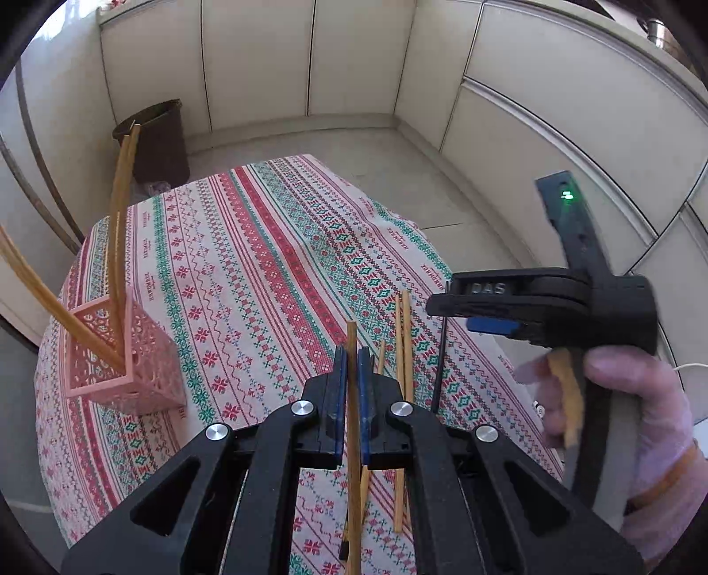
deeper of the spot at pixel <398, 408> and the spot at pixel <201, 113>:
The spot at pixel <201, 113>
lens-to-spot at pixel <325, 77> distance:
33.2 inches
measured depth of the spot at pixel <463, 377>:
10.0 inches
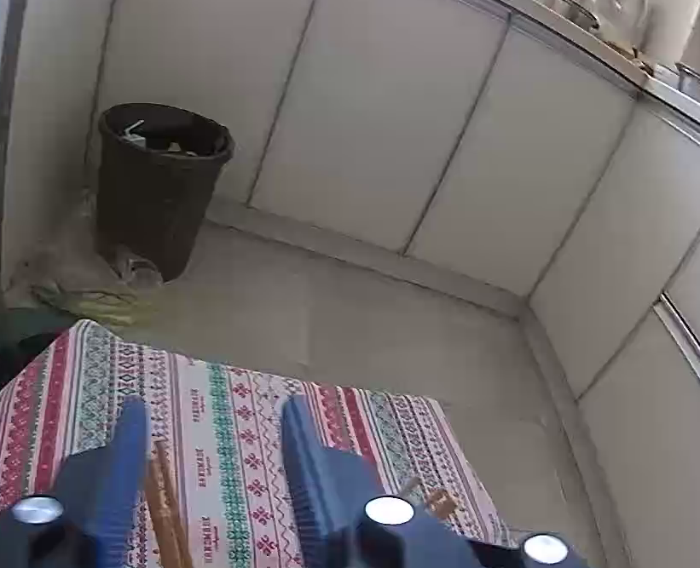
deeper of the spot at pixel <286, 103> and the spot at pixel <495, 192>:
The spot at pixel <495, 192>
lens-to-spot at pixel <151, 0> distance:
35.8 inches
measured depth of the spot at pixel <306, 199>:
47.9 inches
